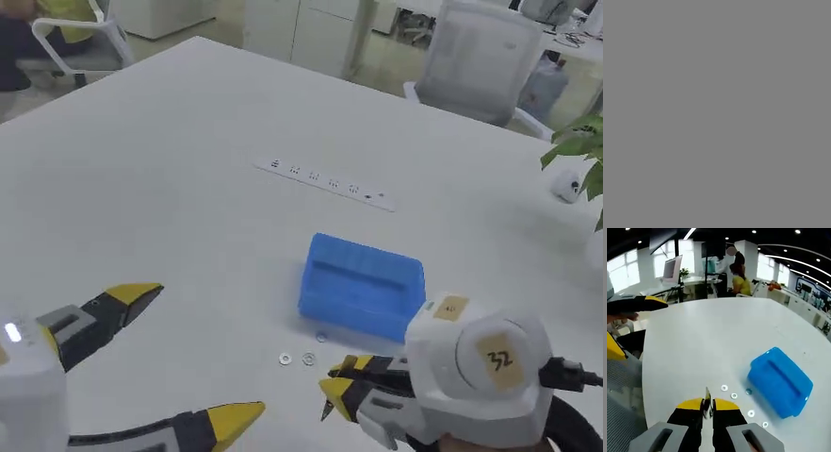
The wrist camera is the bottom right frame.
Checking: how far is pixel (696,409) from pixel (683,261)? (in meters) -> 4.530 m
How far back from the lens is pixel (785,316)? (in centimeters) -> 64.6 cm
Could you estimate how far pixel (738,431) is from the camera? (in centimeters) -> 4.3 cm
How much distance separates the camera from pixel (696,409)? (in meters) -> 0.069 m
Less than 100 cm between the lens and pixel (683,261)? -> no
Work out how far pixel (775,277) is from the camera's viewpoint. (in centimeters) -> 444.6 cm
